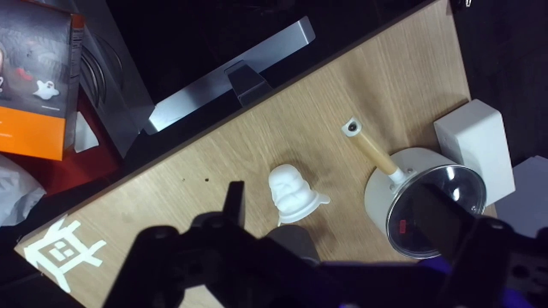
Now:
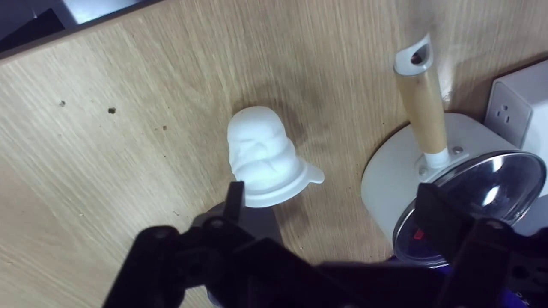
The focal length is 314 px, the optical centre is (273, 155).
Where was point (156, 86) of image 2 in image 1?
[228, 163]
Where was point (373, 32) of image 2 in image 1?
[340, 113]
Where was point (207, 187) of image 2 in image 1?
[262, 219]
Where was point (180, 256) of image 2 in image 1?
on the gripper
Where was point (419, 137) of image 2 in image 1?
[378, 166]
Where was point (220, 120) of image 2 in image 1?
[263, 176]
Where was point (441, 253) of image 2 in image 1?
on the gripper
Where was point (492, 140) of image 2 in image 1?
[435, 160]
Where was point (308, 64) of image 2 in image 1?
[307, 136]
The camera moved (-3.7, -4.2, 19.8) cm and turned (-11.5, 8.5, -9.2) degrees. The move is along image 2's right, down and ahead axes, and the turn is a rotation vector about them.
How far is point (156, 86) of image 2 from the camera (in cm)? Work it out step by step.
Same point in image 1: (228, 163)
Lens distortion: small
With the camera's turn undone = (228, 163) rotated by (11.5, -8.5, 9.2) degrees = (182, 87)
Parallax in x = 182 - 156 = 26 px
Pixels from centre = 182 - 273 = -91 px
Depth = (focal length * move right - pixels from centre * move ahead) / parallax = (314 * (-3.7) - (-91) * 19.8) / 26 = (-1161.8 - (-1801.8)) / 26 = 640 / 26 = 24.6 cm
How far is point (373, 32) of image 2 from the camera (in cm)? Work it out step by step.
Same point in image 1: (340, 113)
Lens distortion: small
With the camera's turn undone = (340, 113) rotated by (11.5, -8.5, 9.2) degrees = (305, 56)
Parallax in x = 305 - 373 = -68 px
Pixels from centre = 305 - 273 = 32 px
Depth = (focal length * move right - pixels from centre * move ahead) / parallax = (314 * (-3.7) - 32 * 19.8) / (-68) = (-1161.8 - 633.6) / (-68) = -1795.4 / (-68) = 26.4 cm
